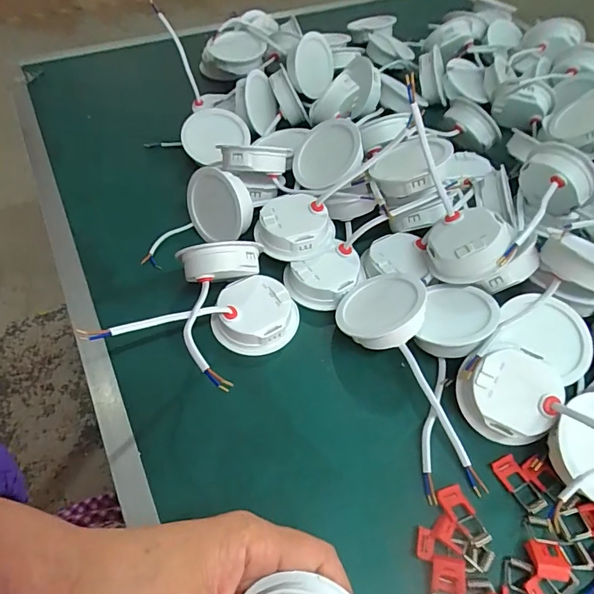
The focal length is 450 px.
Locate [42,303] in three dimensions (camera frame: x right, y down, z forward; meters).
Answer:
(-0.734, 0.019, 1.304)

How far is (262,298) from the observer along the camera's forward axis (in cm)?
37.1

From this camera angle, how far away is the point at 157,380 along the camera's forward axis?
347 mm

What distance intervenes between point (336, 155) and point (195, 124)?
0.183 m

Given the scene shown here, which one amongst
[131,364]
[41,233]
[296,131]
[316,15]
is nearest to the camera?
[131,364]

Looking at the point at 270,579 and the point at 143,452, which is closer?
the point at 270,579

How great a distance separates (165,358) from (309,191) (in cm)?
19.4

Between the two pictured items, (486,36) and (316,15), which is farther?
(316,15)

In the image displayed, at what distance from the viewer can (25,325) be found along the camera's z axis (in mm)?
1276

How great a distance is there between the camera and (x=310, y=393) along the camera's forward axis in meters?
0.347

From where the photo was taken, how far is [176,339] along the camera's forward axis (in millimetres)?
367

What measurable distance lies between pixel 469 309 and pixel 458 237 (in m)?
0.059

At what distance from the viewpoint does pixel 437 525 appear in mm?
287

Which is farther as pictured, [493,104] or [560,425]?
[493,104]

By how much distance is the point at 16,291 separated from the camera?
1.338 meters

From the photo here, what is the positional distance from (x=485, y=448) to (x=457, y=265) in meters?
0.137

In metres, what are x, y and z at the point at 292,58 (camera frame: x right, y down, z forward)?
(-0.005, -0.278, 0.527)

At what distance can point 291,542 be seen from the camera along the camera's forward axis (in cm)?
20.8

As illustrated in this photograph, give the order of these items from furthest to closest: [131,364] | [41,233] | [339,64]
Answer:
[41,233] → [339,64] → [131,364]

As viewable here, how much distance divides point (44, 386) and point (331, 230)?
1.064 metres

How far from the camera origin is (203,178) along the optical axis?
16.02 inches

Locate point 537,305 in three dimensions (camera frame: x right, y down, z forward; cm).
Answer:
(18.5, 0.7, 34.8)

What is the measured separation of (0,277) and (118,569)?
56.81 inches
